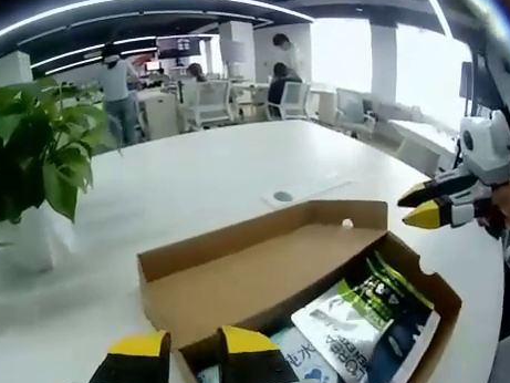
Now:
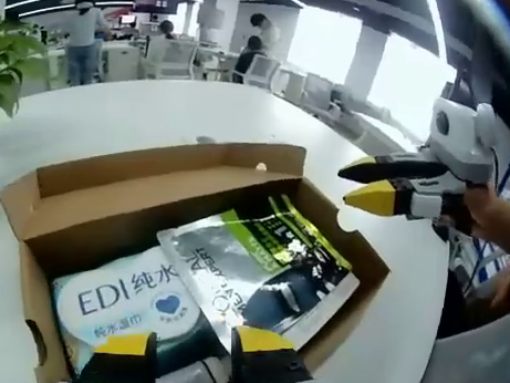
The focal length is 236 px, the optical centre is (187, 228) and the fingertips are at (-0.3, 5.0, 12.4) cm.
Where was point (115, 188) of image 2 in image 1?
[218, 266]
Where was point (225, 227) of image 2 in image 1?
[342, 299]
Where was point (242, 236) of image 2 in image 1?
[356, 303]
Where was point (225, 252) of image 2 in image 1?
[347, 322]
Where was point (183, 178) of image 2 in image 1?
[280, 248]
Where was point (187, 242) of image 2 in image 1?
[317, 320]
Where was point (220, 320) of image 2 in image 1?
[353, 379]
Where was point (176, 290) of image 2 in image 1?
[317, 363]
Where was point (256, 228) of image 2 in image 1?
[363, 292]
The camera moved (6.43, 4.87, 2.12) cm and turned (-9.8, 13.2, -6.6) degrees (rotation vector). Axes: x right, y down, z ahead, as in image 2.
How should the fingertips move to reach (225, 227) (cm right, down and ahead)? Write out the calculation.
Match in image 1: (342, 299)
Lens distortion: too large to triangulate
Estimated depth ~ 21.0 cm
Right of the camera = (x - centre x) * depth / focal length = (225 - 187) * 21.0 / 236 = 3.4 cm
Down from the camera = (y - centre y) * depth / focal length = (227 - 228) * 21.0 / 236 = -0.1 cm
Offset = (right, down, depth) - fingertips = (3.4, -0.1, 21.0) - (-0.3, 5.0, 12.4) = (3.7, -5.1, 8.6) cm
Between the fingers? no
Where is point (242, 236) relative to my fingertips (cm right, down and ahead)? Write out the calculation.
Match in image 1: (356, 303)
Lens distortion: too large to triangulate
Estimated depth ~ 20.7 cm
Right of the camera ~ 5.0 cm
Down from the camera ~ 0.7 cm
Offset = (right, down, depth) - fingertips = (5.0, 0.7, 20.7) - (-0.3, 5.0, 12.4) = (5.3, -4.3, 8.3) cm
Between the fingers? no
